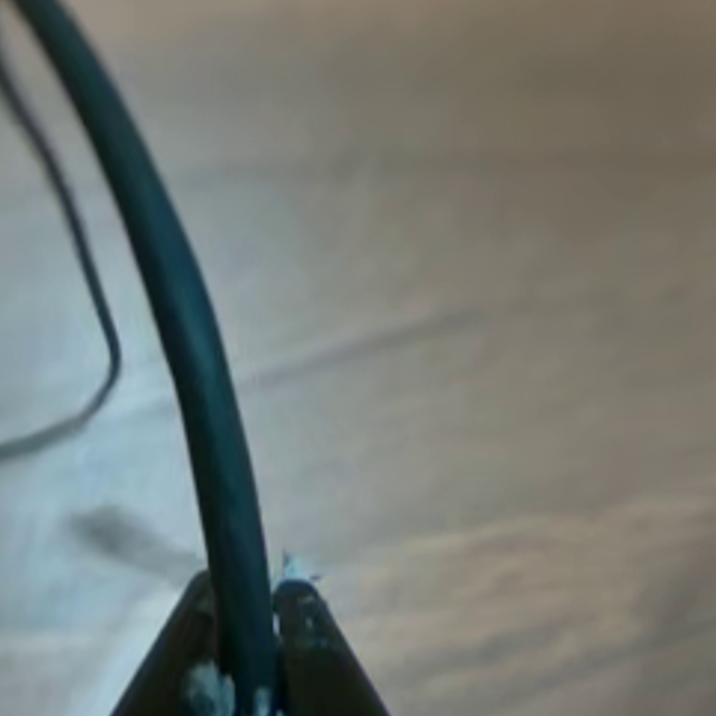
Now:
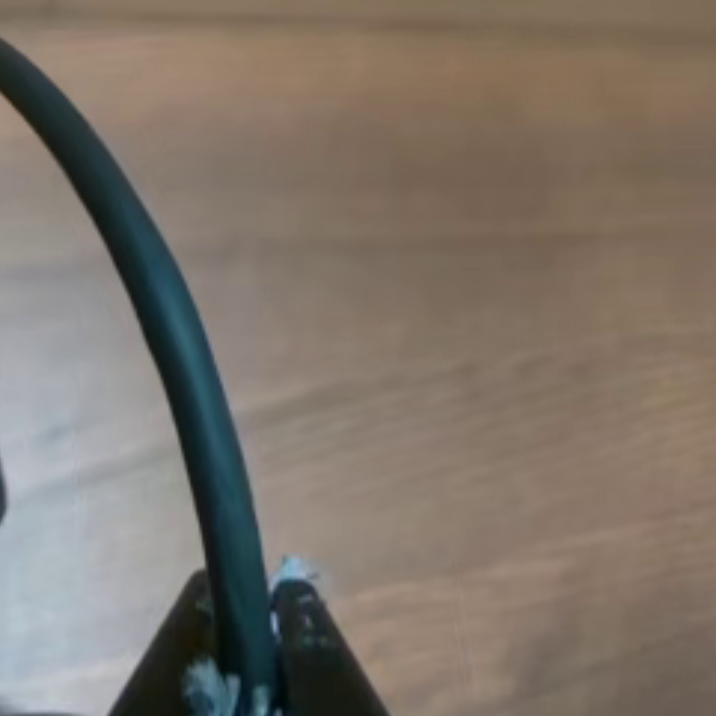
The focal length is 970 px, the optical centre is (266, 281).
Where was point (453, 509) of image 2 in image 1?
[585, 441]
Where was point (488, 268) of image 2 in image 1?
[631, 183]
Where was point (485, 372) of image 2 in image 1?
[625, 296]
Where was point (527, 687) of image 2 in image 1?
[661, 631]
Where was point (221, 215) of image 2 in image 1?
[342, 123]
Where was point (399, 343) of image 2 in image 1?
[531, 263]
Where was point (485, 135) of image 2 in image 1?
[631, 36]
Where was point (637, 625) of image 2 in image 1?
out of view
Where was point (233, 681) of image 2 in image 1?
on the gripper
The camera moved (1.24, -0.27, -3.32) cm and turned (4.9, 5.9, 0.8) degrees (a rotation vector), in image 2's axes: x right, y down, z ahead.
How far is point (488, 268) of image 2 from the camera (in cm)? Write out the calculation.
In image 1: (631, 183)
Lens distortion: small
Corrected for the turn = (631, 183) rotated by (-4.9, -5.9, -0.8) degrees = (519, 264)
Disparity in x = 519 - 488 = 31 px
Pixels from centre = 519 - 266 = 253 px
Depth = (focal length * move right - pixels from centre * move ahead) / disparity = (970 * 1.24 - 253 * (-3.32)) / 31 = (1202.8 - (-839.96)) / 31 = 2042.76 / 31 = 65.9 cm
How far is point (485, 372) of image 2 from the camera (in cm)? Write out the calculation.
In image 1: (625, 296)
Lens distortion: small
Corrected for the turn = (625, 296) rotated by (-4.9, -5.9, -0.8) degrees = (517, 373)
Disparity in x = 517 - 485 = 32 px
Pixels from centre = 517 - 266 = 251 px
Depth = (focal length * move right - pixels from centre * move ahead) / disparity = (970 * 1.24 - 251 * (-3.32)) / 32 = (1202.8 - (-833.32)) / 32 = 2036.12 / 32 = 63.6 cm
